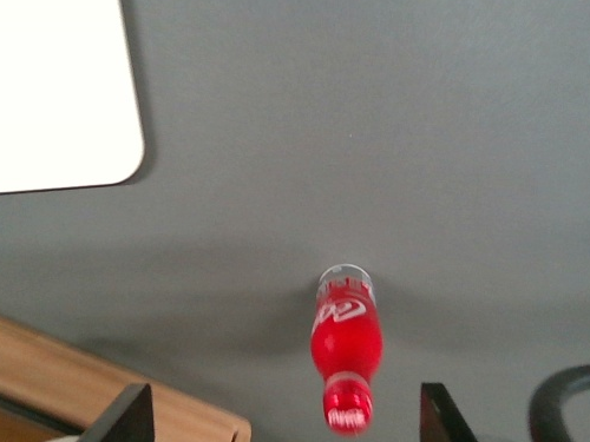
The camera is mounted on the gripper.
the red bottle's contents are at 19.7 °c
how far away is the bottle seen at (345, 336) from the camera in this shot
299 millimeters
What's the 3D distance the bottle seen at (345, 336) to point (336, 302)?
43 millimeters
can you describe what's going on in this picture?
a small red bottle with white lettering is on a plain grey surface, with the dark tips of a gripper at the bottom edge. there's a white flat thing with a rounded corner at the top left and a light wooden piece at the lower left. a bit of black curved tubing or cable pokes in at the lower right.
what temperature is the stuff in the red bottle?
19.7 °c
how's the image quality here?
a bit soft and grainy
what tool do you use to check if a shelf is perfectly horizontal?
a spirit level
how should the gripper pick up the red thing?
close the fingers gently around its middle so it doesn't get squashed or slip.
